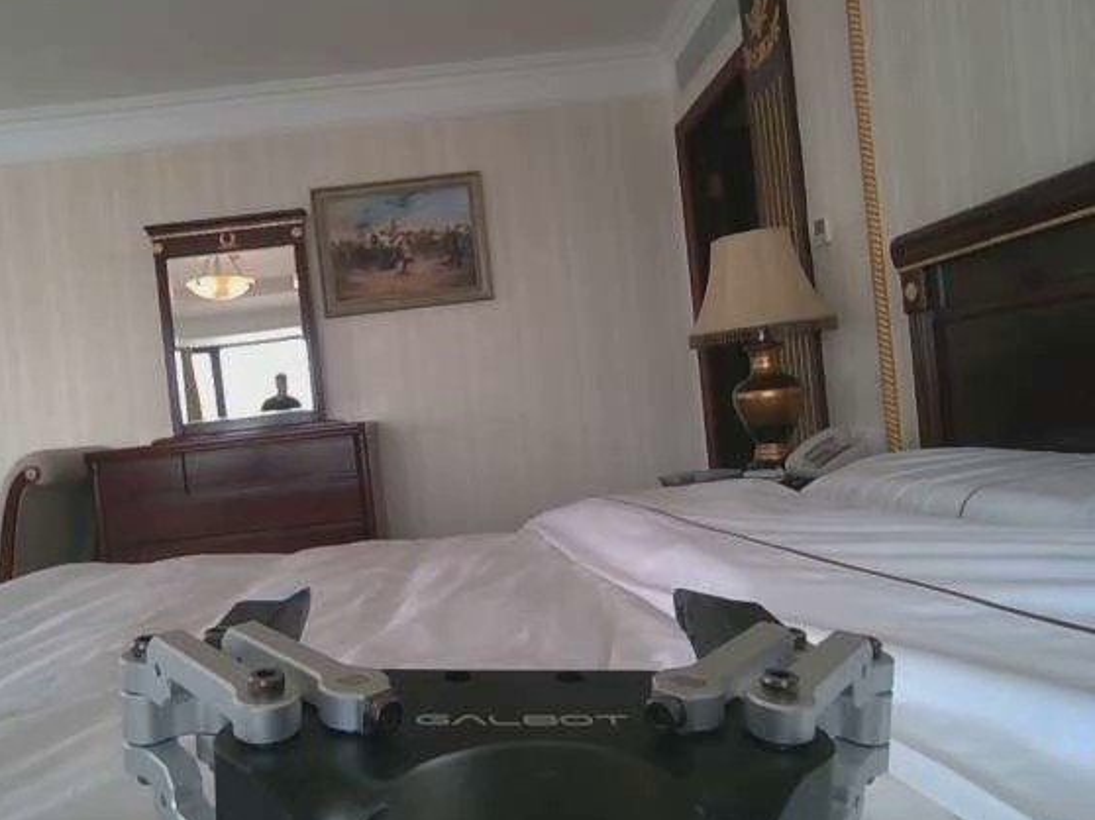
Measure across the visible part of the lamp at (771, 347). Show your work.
Actual size: about 56.9 cm
Endpoints: (718, 240), (801, 407)
Size in the image = sqrt((801 - 718)^2 + (407 - 240)^2) = 186 px
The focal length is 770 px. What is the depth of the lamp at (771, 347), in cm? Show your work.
Depth = focal length * actual size / size in the image = 770 * 56.9 / 186 = 235.6 cm
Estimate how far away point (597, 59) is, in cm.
359.0
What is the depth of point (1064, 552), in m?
0.60
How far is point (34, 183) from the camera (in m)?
3.56
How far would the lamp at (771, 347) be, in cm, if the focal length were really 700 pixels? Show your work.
Depth = focal length * actual size / size in the image = 700 * 56.9 / 186 = 214.1 cm
